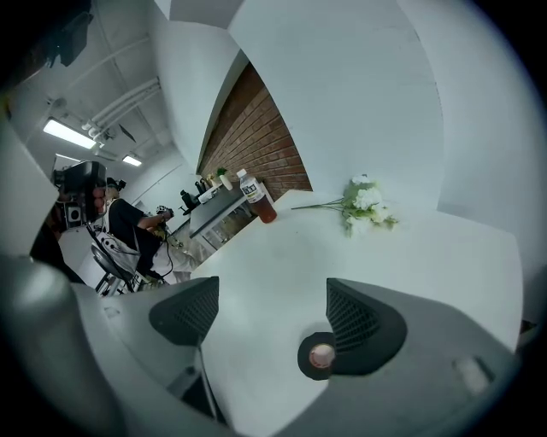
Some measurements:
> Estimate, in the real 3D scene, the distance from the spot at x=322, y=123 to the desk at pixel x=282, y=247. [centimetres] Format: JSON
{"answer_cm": 34.2}
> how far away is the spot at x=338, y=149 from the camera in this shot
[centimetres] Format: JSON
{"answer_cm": 28.9}
